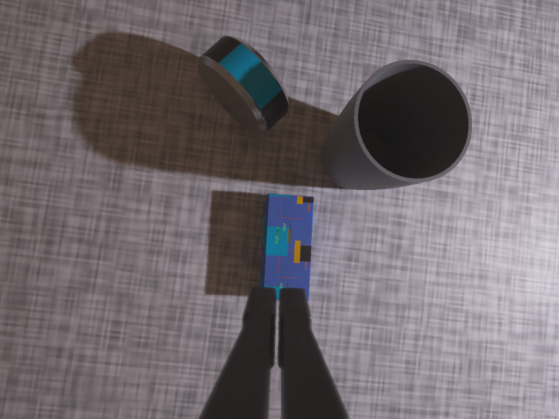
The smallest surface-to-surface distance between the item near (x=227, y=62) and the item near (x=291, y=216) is 0.054 m.
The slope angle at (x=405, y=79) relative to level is 88 deg.
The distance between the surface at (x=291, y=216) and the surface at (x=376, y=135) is 0.129 m.
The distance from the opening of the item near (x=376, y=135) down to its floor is 0.131 m.
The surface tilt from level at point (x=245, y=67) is 2 deg.
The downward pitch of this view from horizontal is 81 deg.
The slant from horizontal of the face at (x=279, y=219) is 0 deg.
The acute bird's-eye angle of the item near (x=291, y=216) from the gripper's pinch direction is 88 deg.
